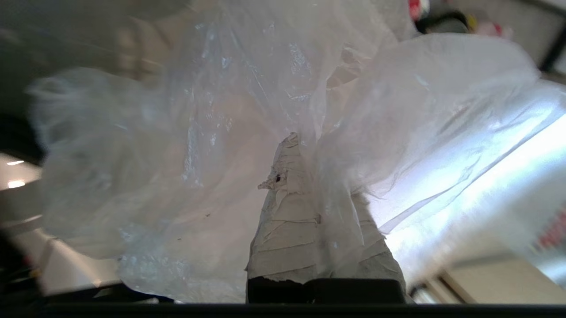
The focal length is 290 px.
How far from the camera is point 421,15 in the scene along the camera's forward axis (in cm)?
71.9
